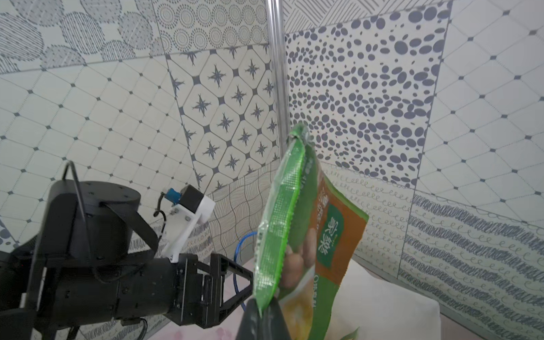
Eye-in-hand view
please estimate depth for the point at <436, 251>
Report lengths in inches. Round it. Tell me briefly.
Measured from the camera, the point at <436, 251> is 22 in away.

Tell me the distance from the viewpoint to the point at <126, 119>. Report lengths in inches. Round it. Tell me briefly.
The point at <126, 119> is at a depth of 18 in.

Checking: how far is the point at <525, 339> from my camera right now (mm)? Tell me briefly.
The distance between the lens and the point at <525, 339> is 480 mm.

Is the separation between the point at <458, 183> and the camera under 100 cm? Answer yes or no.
Yes

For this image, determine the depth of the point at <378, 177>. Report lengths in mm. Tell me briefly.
The point at <378, 177> is at a depth of 599 mm.

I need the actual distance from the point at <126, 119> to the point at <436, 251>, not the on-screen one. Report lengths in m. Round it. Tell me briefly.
The point at <436, 251> lies at a distance from the point at <126, 119> of about 0.74 m.

